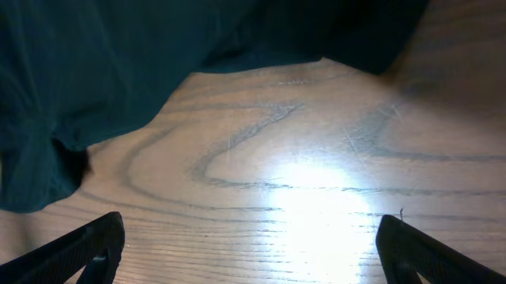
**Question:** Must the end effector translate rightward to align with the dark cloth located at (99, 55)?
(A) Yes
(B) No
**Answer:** B

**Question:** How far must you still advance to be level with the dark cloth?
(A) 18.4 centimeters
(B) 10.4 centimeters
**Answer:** A

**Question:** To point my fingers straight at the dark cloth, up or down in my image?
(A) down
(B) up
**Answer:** B

